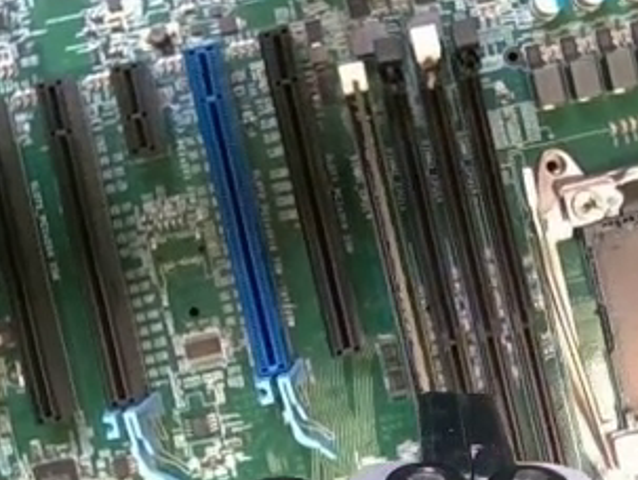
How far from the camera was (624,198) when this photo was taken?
225 millimetres

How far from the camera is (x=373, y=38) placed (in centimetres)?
22.3

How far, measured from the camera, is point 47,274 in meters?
0.236

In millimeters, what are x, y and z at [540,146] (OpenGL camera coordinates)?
(62, 26, -228)

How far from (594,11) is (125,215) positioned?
14.4 centimetres

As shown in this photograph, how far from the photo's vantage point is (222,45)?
0.232m

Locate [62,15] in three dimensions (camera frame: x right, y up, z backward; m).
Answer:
(-0.071, 0.063, -0.234)

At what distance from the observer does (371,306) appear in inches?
9.15

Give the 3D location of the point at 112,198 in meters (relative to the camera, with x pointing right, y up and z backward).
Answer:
(-0.057, 0.012, -0.236)

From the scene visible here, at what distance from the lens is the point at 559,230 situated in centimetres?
22.7

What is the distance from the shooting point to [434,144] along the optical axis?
0.224 m

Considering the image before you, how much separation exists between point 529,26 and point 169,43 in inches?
3.97

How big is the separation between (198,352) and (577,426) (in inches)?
4.23

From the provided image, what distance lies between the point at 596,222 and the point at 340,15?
0.092 m

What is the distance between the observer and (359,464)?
0.772 ft

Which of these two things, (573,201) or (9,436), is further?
(9,436)

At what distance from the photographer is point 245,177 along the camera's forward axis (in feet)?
0.748

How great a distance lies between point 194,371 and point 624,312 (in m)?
0.121

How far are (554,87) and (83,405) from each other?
157mm
